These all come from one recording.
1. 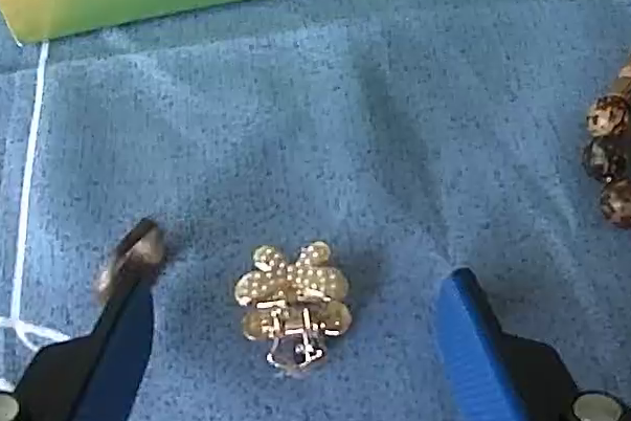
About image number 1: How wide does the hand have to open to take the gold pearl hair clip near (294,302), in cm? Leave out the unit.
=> 2.2
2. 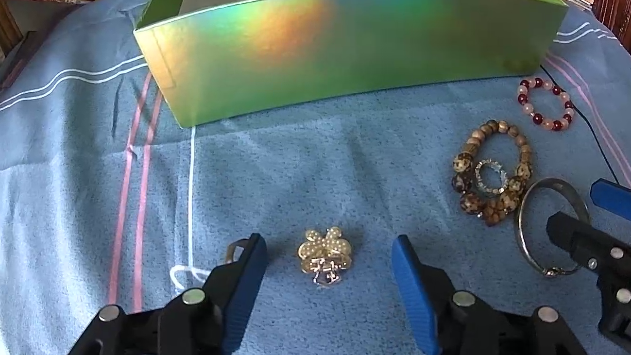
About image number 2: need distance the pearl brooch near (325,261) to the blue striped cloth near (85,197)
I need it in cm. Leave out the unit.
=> 15.2
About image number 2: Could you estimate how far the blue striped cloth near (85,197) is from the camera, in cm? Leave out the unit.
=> 13.9
